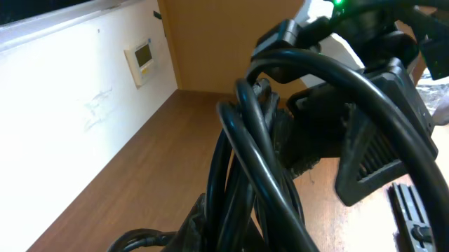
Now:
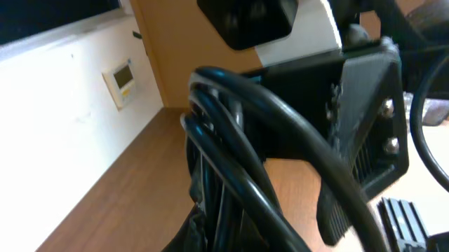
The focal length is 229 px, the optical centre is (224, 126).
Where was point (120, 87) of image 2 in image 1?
[140, 66]
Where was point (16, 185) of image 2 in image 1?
[46, 150]
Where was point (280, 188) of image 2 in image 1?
hidden
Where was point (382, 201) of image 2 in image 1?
[392, 187]
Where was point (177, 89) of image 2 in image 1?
[192, 72]
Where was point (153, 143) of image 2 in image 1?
[168, 123]
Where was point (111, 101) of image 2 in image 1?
[130, 78]
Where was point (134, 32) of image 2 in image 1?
[155, 12]
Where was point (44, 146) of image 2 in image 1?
[71, 116]
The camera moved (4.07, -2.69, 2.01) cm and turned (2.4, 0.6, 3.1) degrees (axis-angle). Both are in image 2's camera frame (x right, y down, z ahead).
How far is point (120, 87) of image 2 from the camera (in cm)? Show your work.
Match in image 1: (140, 66)
Lens distortion: small
With the camera's turn undone = (140, 66) rotated by (-2.4, -0.6, -3.1) degrees = (135, 81)
Shift in x = 135 - 120 = 15 px
Pixels from centre = 135 - 224 = -89 px
Depth = (focal length · move right - pixels from centre · move ahead) / shift = (229 · 4.07 - (-89) · 2.01) / 15 = (932.03 - (-178.89)) / 15 = 1110.92 / 15 = 74.1 cm
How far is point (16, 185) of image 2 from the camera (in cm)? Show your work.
Match in image 1: (46, 150)
Lens distortion: small
With the camera's turn undone = (46, 150) rotated by (-2.4, -0.6, -3.1) degrees = (43, 170)
Shift in x = 43 - 16 = 27 px
Pixels from centre = 43 - 224 = -181 px
Depth = (focal length · move right - pixels from centre · move ahead) / shift = (229 · 4.07 - (-181) · 2.01) / 27 = (932.03 - (-363.81)) / 27 = 1295.84 / 27 = 48.0 cm
